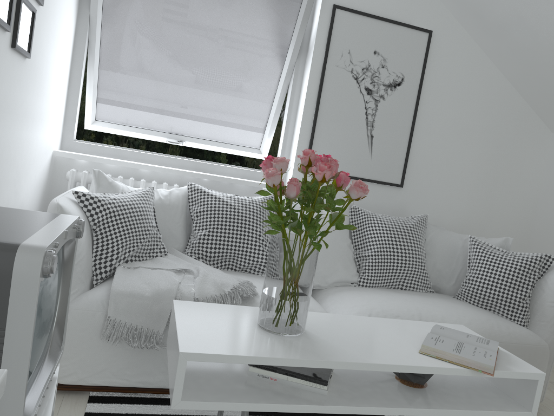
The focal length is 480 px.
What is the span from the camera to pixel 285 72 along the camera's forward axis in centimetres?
322

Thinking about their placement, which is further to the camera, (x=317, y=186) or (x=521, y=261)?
(x=521, y=261)

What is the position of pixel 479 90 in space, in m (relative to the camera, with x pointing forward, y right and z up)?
(3.39, 1.43, 0.83)

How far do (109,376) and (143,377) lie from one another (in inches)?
5.3

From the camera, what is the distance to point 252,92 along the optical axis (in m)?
3.31

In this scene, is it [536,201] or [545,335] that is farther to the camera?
[536,201]

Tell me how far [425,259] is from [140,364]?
5.59 feet

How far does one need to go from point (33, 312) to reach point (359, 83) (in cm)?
275

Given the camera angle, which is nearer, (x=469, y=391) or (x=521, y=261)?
(x=469, y=391)

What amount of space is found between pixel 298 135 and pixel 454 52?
4.10 ft

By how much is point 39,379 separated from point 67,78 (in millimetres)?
2246

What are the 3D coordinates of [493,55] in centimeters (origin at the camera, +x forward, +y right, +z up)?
(332, 150, 105)

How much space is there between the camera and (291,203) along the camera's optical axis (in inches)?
57.0

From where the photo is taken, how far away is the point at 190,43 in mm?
3053

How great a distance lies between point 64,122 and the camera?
9.45 ft

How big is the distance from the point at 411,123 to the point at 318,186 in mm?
2015

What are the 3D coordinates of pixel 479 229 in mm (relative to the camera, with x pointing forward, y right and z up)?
(3536, 1493, -158)

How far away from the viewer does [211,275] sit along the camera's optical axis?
215cm

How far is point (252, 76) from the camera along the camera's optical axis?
3.24 metres

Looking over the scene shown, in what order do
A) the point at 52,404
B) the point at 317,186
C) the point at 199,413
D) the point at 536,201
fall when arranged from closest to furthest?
the point at 52,404
the point at 317,186
the point at 199,413
the point at 536,201

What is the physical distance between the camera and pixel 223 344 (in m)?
1.38

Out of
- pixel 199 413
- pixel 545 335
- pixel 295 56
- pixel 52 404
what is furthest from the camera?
pixel 295 56

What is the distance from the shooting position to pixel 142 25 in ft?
9.68
